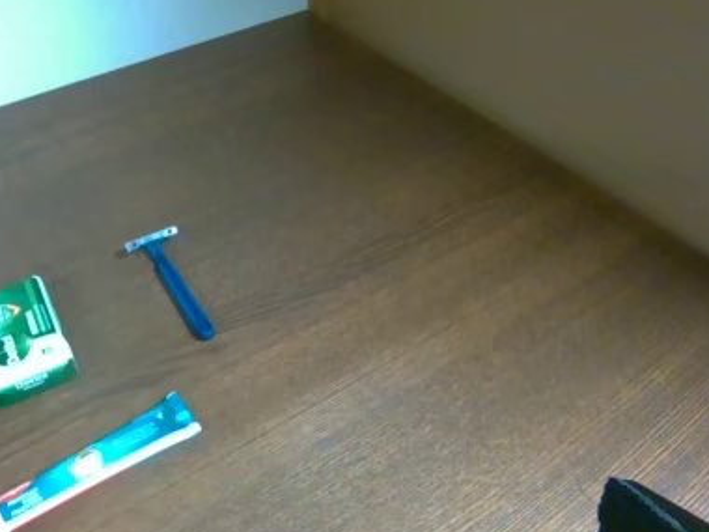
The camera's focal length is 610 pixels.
(1) If the green packet at (25, 353) started tipping sideways toward the toothpaste tube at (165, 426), which side of the green packet at (25, 353), left or right as the camera sees it, would need a brace?
Solution: Right
(2) If the robot grabbed the green packet at (25, 353) when it meant to grab the toothpaste tube, did it err to the left or right?
Solution: Left
